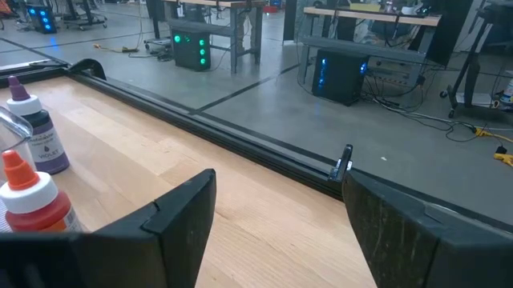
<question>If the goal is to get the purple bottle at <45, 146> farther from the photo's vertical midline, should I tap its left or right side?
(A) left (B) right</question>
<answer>B</answer>
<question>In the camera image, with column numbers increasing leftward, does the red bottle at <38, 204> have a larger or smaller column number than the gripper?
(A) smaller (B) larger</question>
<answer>B</answer>
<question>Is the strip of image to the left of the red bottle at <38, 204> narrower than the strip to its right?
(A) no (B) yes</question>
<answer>B</answer>
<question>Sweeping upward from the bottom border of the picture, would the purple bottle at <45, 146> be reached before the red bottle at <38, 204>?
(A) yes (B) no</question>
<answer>B</answer>
